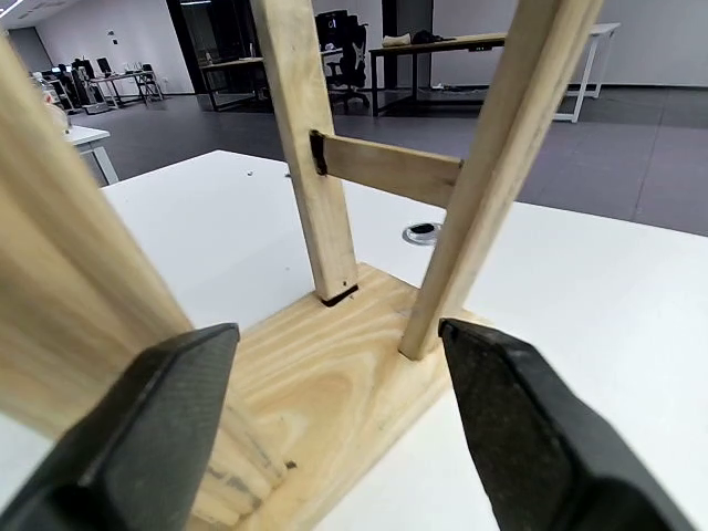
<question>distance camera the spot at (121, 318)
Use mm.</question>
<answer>84 mm or so.</answer>
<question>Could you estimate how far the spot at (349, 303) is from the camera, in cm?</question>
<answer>It's about 28.0 cm away.</answer>
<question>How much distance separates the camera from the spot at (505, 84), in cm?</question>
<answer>It's 11.9 cm away.</answer>
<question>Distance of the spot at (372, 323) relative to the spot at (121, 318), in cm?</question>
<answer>Looks like 18.9 cm.</answer>
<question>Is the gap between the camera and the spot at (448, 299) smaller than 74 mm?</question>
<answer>no</answer>
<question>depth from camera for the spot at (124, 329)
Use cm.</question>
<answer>Somewhere near 8.6 cm.</answer>
